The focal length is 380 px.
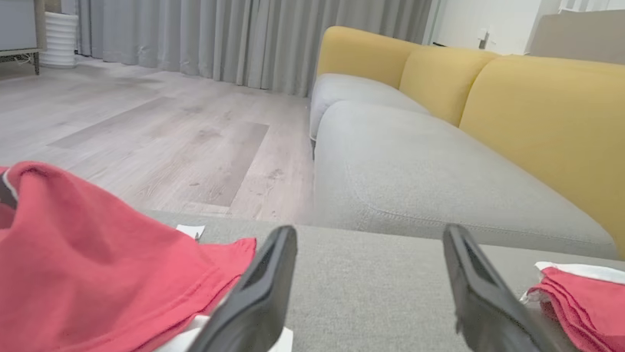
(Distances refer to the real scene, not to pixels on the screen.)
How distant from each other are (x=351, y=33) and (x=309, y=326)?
275.9 centimetres

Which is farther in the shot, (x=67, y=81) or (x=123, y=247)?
(x=67, y=81)

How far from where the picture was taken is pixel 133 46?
11.642 ft

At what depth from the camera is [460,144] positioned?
3.533ft

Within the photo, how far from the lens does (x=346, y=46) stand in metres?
2.77

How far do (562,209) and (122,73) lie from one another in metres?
3.24

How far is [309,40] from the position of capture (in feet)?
11.65

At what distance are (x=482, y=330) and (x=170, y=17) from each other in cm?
387.3

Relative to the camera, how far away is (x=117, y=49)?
353.8 cm

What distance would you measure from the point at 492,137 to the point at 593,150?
0.52 metres

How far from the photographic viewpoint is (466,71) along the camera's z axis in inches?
65.37

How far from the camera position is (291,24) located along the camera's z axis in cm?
351.2

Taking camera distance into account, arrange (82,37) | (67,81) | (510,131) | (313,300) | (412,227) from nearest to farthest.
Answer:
(313,300) → (412,227) → (510,131) → (67,81) → (82,37)

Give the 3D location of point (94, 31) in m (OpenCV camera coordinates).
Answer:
(-1.811, -1.206, 3.490)

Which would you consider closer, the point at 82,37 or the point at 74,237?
the point at 74,237

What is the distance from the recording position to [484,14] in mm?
2258

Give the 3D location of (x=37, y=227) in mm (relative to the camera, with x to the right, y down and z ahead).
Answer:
(-129, 25, 193)

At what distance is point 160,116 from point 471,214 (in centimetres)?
193.7

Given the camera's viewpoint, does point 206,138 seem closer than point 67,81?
Yes

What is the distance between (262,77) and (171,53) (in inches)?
31.41

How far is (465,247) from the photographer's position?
9.2 centimetres

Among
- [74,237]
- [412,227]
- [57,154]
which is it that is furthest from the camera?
[57,154]

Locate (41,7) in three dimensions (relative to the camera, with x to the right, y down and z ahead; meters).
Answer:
(-1.617, -1.008, 2.523)
